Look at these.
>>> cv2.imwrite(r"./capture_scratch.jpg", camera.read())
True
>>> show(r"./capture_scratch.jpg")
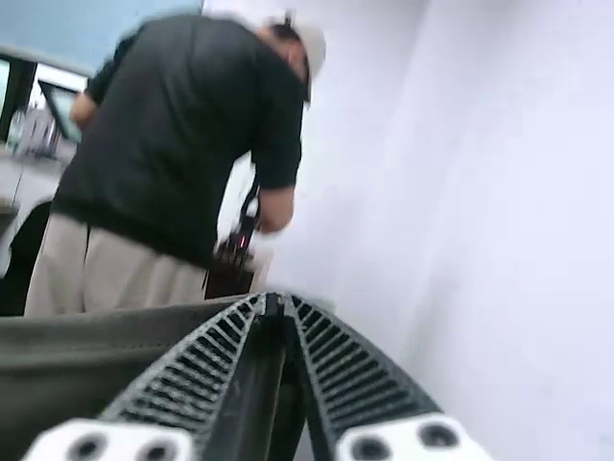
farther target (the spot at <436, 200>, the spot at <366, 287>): The spot at <366, 287>.
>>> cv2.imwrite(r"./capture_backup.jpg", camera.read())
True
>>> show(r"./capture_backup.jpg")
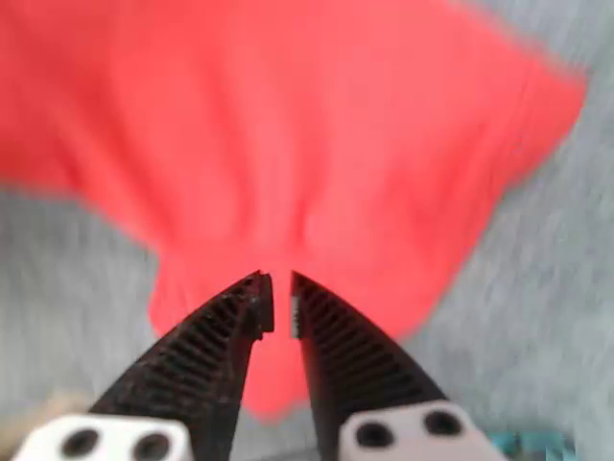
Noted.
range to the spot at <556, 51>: 0.21m.
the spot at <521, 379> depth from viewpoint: 0.26m.
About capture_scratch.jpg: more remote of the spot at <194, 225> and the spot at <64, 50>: The spot at <64, 50>.
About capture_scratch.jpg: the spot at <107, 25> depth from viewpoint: 1.92m.
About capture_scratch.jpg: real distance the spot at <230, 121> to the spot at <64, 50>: 1.52m.
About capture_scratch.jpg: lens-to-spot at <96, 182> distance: 0.79m.
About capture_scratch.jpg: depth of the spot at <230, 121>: 0.83m.
